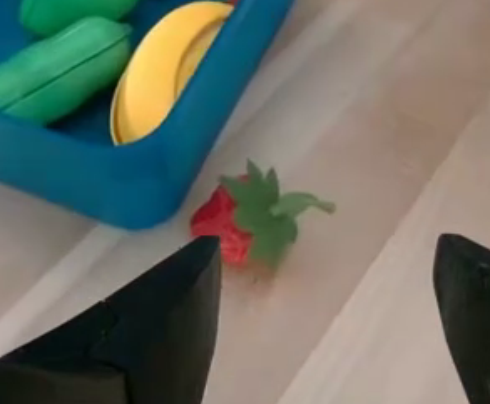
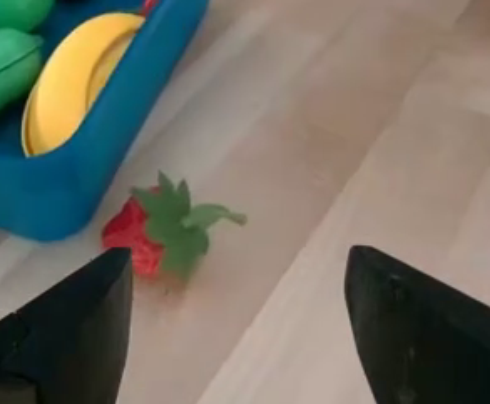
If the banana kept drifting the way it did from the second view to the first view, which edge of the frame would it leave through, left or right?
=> Right
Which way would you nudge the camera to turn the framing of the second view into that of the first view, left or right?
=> Left
